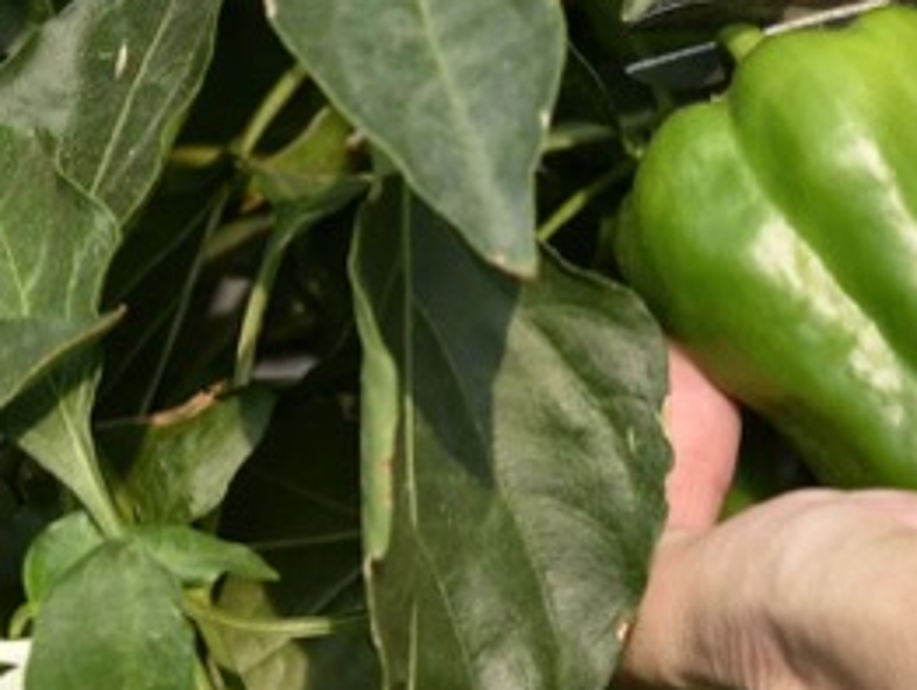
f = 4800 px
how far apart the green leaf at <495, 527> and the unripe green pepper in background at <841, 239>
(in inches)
about 3.4 inches

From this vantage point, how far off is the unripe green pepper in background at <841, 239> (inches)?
about 31.9 inches

